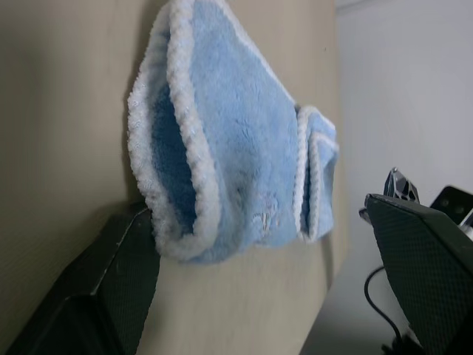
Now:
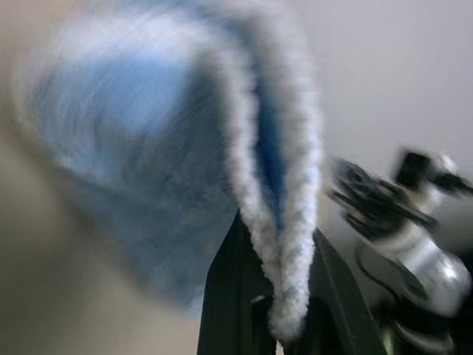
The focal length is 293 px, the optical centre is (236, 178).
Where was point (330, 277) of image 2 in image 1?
on the gripper
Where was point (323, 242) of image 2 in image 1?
on the gripper
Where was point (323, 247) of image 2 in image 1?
on the gripper
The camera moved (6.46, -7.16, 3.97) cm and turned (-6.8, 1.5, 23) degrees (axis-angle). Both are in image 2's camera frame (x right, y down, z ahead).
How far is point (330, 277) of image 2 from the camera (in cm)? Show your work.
Same point in image 1: it moves with the camera, so can't triangulate
Depth ≈ 6.1 cm
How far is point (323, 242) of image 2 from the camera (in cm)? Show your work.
Same point in image 1: it moves with the camera, so can't triangulate
Depth ≈ 6.7 cm
